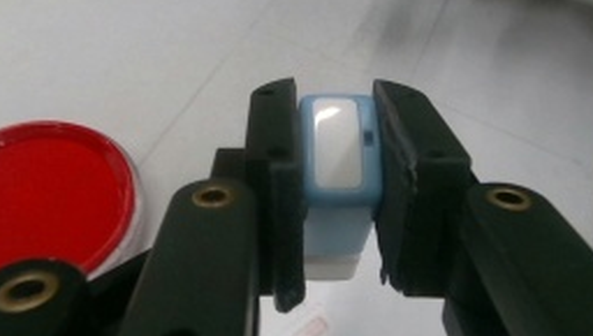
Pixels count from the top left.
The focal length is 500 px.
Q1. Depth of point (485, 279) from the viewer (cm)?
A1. Approximately 7.1 cm.

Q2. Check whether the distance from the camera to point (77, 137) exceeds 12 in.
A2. No.

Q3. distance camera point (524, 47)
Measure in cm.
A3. Approximately 30.3 cm.

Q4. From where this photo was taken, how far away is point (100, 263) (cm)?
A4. Approximately 17.9 cm.

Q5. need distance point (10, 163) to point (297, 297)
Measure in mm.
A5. Approximately 155 mm.

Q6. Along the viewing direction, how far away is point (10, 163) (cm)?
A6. Approximately 19.7 cm.

